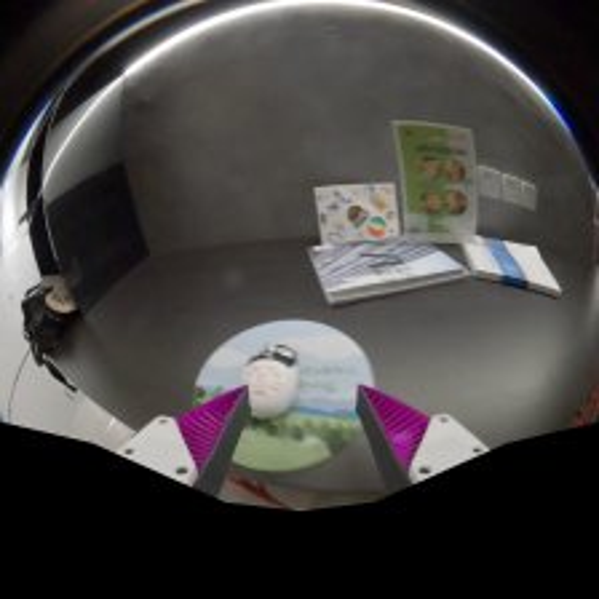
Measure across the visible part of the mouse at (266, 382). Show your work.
Real span ~ 5.6 cm
Endpoints: (244, 382), (298, 382)
Span in the image = 298 - 244 = 54 px
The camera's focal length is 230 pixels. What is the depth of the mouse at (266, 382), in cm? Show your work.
Depth = focal length * real span / span in the image = 230 * 5.6 / 54 = 23.9 cm
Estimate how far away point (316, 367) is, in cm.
27.7
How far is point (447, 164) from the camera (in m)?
0.397
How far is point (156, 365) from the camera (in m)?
0.313
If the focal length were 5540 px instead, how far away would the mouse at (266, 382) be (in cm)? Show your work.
Depth = focal length * real span / span in the image = 5540 * 5.6 / 54 = 574.5 cm
